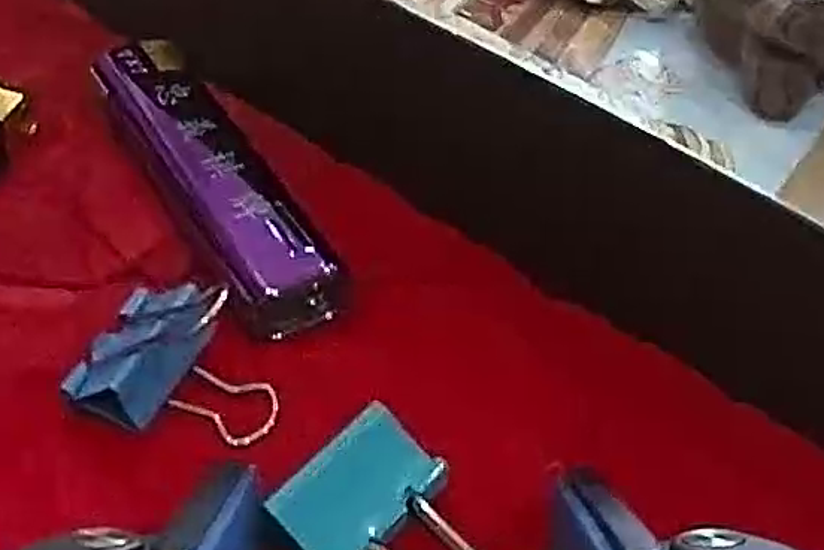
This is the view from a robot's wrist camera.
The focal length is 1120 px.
Operator: If someone viewed this photo upside down, would the blue metal binder clip look lower than the glossy purple rectangular lighter to them? Answer in JSON.
Robot: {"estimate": "no"}
Operator: With x growing to the right, is centre_x minus the glossy purple rectangular lighter's x greater than zero? Answer in JSON.
Robot: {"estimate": "yes"}
Operator: If the blue metal binder clip were pushed directly away from the centre of the photo, which way would it move in the image, right or left? Answer in JSON.
Robot: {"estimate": "left"}
